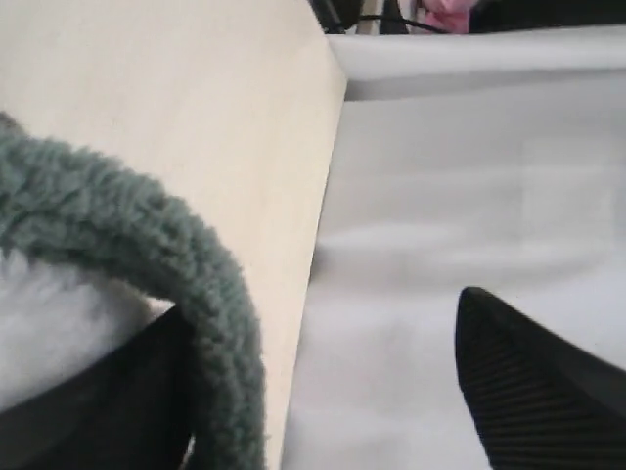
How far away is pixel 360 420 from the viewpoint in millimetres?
477

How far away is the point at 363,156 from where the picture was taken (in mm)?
611

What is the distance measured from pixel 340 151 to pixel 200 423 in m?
0.55

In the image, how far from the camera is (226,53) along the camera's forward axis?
41.8 centimetres

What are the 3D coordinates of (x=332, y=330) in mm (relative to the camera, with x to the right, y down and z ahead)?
(22, 126, 528)

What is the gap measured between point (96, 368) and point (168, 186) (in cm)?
28.5

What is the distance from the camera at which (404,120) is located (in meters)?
0.61

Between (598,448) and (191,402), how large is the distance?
7.6 centimetres

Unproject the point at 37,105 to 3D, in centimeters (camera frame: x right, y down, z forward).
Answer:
(-15.0, -6.0, 26.7)

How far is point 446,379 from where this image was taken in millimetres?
456

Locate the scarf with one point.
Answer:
(148,236)

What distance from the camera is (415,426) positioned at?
1.483 feet

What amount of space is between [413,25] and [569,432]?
875 millimetres

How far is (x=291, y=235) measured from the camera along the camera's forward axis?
0.52m

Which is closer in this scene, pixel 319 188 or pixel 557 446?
pixel 557 446

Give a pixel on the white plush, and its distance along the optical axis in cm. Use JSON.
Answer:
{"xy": [59, 324], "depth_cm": 9.7}

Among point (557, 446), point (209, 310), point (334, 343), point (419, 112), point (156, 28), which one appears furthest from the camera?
point (419, 112)

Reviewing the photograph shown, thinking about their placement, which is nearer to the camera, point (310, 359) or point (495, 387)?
point (495, 387)

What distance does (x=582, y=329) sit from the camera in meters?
0.42
